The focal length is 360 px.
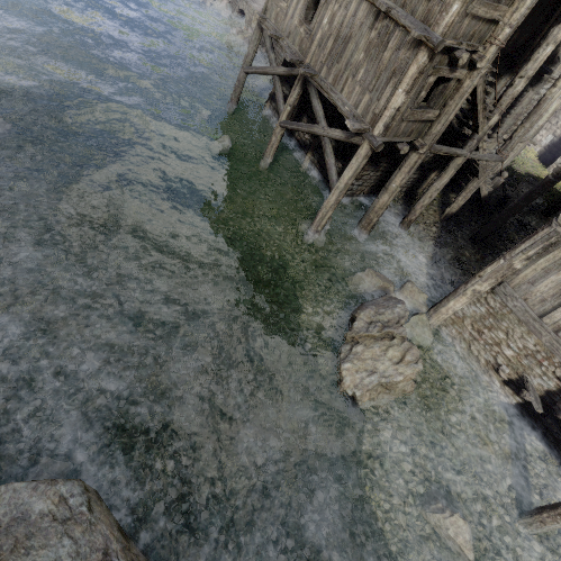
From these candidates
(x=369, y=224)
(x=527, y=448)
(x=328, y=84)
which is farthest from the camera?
(x=369, y=224)

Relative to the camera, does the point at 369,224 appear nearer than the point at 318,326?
No

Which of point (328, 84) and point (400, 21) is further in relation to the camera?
point (328, 84)

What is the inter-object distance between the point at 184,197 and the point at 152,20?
1847cm

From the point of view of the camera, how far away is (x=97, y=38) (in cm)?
1874

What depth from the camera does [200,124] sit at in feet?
54.9

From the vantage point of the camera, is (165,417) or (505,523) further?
(505,523)

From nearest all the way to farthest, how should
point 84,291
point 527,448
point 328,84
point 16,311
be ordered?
point 16,311, point 84,291, point 527,448, point 328,84

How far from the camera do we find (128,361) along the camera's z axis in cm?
857

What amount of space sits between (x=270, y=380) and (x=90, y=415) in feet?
13.9

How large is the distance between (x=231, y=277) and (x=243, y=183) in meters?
5.26

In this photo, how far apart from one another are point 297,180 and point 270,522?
1283 centimetres

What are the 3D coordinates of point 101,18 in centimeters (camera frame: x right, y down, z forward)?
(-1111, -1628, 2057)

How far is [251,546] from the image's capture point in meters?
7.31

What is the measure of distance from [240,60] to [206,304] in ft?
66.0

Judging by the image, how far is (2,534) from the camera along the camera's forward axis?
16.6ft

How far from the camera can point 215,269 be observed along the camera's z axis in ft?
37.5

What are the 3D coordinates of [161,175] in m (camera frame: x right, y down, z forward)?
(-4.63, -4.07, 13.41)

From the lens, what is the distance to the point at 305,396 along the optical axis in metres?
9.73

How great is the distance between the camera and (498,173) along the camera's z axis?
1949 cm

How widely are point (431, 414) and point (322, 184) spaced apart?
10125mm

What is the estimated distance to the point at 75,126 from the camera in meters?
13.4

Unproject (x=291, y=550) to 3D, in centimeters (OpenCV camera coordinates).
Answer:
(19, 526, 753)
